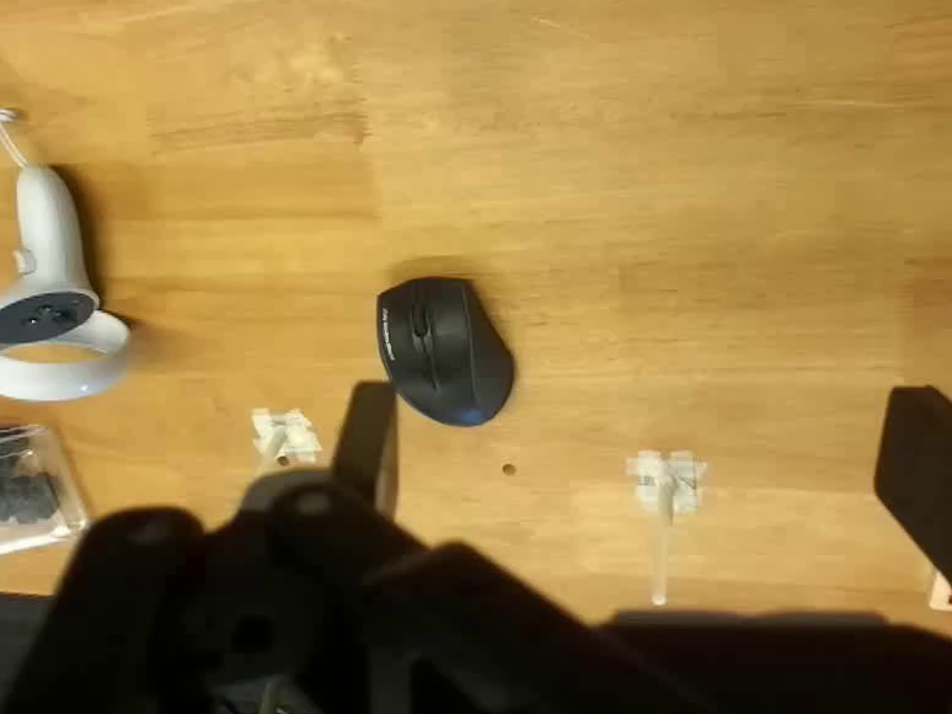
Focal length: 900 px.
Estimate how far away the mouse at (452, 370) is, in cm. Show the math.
Actual size ≈ 9.6 cm
Opposite edges: (404, 282), (481, 422)
Size in pixels = sqrt((481 - 404)^2 + (422 - 282)^2) = 160 px
Depth = focal length * actual size / size in pixels = 900 * 9.6 / 160 = 54.0 cm
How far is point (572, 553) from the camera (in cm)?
60.6
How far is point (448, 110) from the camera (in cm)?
47.3
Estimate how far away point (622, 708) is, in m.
0.07
